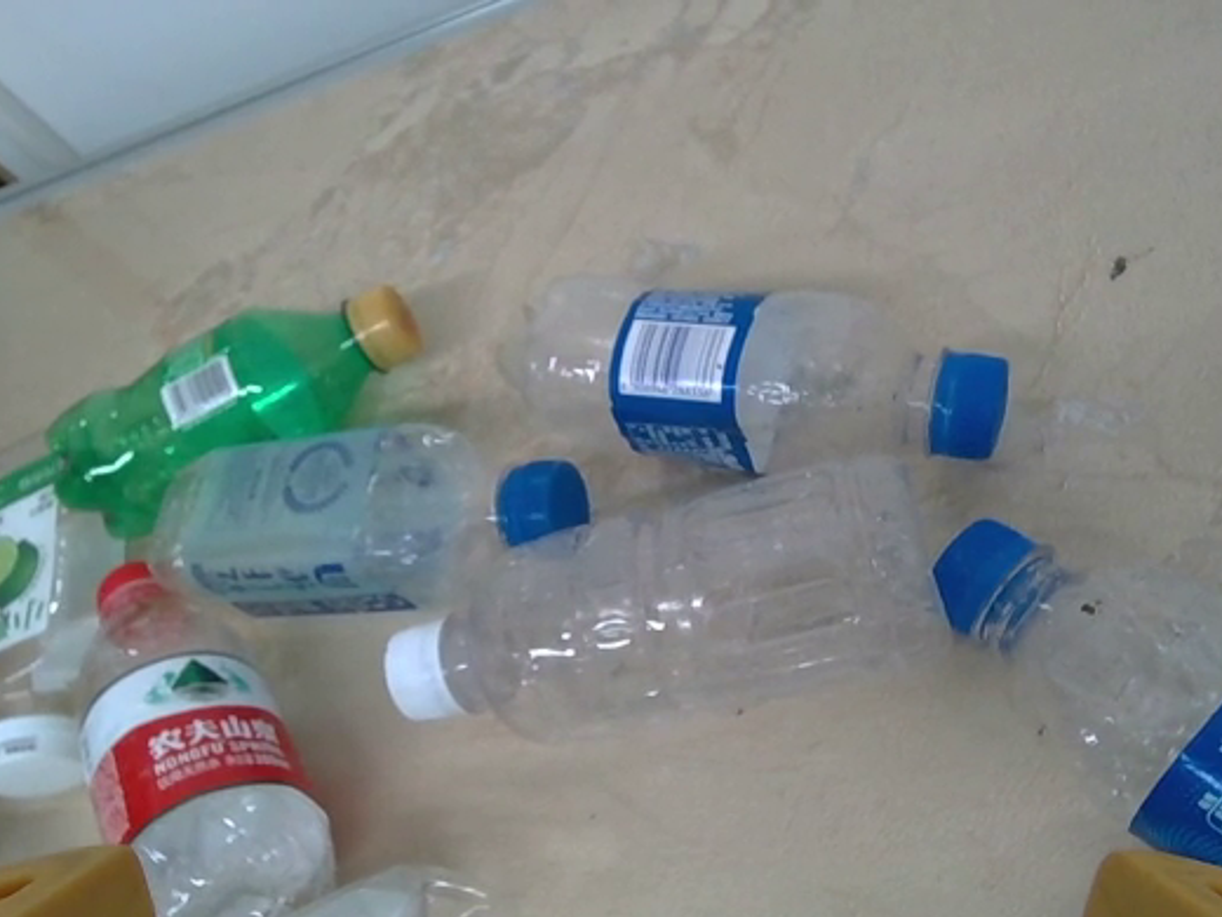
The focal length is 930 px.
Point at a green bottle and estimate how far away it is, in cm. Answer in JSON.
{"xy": [276, 375], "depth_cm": 35.5}
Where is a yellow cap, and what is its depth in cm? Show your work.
Pixel: (381, 318)
Opposite edges: (366, 292), (402, 363)
Apparent span = sqrt((402 - 366)^2 + (363 - 292)^2) = 80 px
Actual span: about 3.1 cm
Distance from the camera = focal length * actual span / apparent span = 930 * 3.1 / 80 = 36.0 cm
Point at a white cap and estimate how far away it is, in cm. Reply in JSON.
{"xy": [27, 758], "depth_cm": 34.7}
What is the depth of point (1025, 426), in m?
0.285
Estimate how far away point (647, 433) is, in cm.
29.6
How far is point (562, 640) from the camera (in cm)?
25.6
